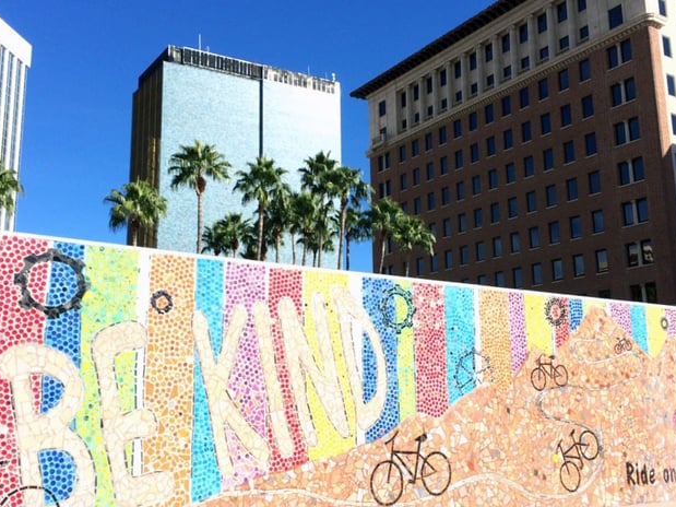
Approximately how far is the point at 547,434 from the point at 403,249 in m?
43.8

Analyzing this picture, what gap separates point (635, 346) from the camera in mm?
17831

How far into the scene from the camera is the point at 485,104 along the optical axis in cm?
7101

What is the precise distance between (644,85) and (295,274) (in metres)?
51.8

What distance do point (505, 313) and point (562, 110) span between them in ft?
171

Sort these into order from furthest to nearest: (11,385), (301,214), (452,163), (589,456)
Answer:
(452,163) → (301,214) → (589,456) → (11,385)

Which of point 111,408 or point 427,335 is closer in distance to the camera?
point 111,408

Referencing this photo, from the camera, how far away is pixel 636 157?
57.1m

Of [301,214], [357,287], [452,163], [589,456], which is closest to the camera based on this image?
[357,287]

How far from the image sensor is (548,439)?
15553 millimetres

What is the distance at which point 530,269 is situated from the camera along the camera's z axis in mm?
64347

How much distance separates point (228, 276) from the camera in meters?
12.2

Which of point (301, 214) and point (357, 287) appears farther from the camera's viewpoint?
point (301, 214)

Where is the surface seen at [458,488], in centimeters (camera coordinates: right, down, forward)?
(227, 445, 1394)

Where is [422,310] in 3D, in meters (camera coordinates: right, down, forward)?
(1.65, 1.13, 14.45)

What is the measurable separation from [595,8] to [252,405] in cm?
5968

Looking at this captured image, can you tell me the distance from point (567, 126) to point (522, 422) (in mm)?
52203

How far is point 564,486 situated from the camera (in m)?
15.6

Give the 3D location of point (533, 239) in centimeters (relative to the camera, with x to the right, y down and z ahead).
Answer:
(1708, -119, 6451)

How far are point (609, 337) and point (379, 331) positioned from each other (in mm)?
6729

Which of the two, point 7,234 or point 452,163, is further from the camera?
point 452,163

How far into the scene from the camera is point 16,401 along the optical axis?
32.7ft

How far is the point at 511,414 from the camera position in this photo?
49.6ft
